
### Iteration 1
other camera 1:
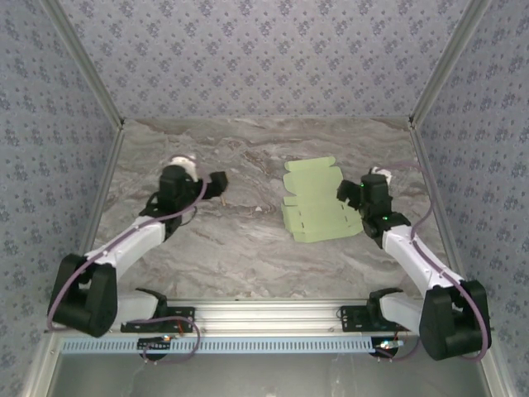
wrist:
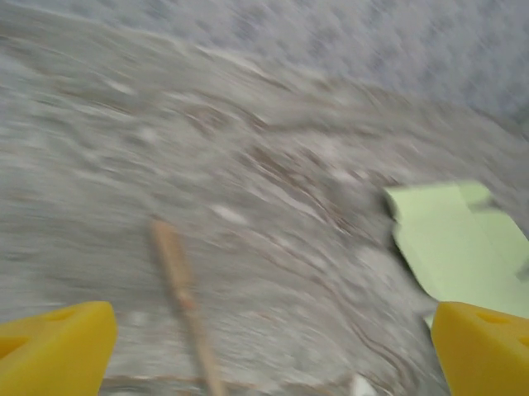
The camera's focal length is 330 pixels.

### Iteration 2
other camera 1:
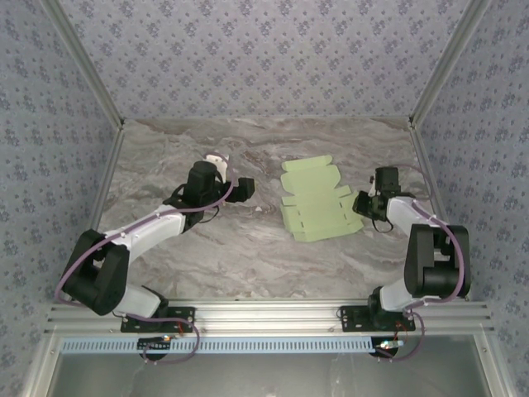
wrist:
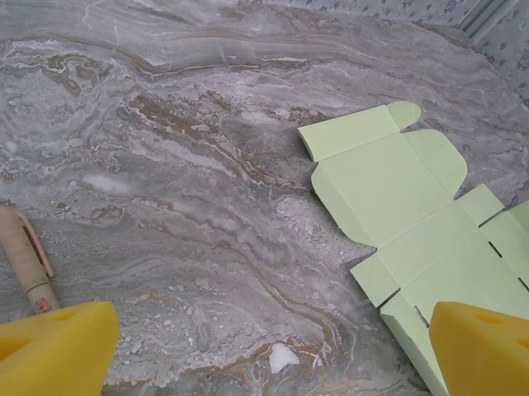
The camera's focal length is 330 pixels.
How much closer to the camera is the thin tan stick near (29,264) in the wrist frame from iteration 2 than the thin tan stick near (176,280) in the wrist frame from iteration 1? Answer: 50 mm
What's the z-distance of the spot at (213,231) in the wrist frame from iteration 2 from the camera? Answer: 255 mm
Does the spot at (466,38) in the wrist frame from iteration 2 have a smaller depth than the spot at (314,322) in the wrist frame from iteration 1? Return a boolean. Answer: false
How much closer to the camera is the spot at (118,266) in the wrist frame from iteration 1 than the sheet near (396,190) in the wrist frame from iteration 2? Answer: 111 mm
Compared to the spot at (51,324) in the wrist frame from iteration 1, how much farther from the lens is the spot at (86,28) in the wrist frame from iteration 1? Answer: 288 mm
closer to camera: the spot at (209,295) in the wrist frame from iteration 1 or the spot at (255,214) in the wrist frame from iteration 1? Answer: the spot at (209,295) in the wrist frame from iteration 1
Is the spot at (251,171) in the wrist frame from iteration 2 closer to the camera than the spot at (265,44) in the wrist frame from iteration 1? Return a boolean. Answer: true
